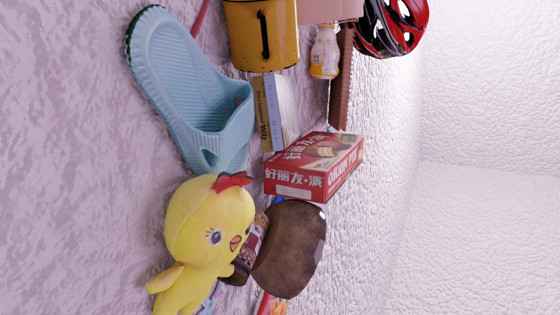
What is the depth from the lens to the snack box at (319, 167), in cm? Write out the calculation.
Edges: (263, 161), (361, 161)
Real size parallel to the image plane ≈ 18.0 cm
Apparent size = 361 − 263 = 98 px
Focal length ≈ 400 px
Depth = focal length × real size ÷ apparent size = 400 × 18.0 ÷ 98 = 73.5 cm
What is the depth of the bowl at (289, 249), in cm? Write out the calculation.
Edges: (300, 200), (278, 297)
Real size parallel to the image plane ≈ 16.2 cm
Apparent size = √((300 − 278)² + (297 − 200)²) = 99 px
Depth = focal length × real size ÷ apparent size = 400 × 16.2 ÷ 99 = 65.5 cm
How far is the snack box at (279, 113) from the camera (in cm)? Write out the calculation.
Edges: (269, 73), (281, 150)
Real size parallel to the image plane ≈ 11.9 cm
Apparent size = √((281 − 269)² + (150 − 73)²) = 78 px
Depth = focal length × real size ÷ apparent size = 400 × 11.9 ÷ 78 = 61.0 cm
